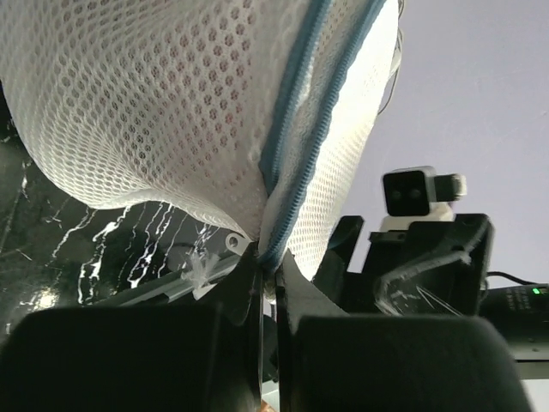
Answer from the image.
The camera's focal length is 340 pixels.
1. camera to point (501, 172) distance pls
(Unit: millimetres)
~612 millimetres
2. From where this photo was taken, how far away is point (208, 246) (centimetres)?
~44.4 centimetres
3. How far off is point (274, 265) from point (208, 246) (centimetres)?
~34.5 centimetres
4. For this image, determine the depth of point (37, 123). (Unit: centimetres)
~12.8 centimetres
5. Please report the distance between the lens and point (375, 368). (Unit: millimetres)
~36 millimetres
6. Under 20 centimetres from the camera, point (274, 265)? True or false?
True
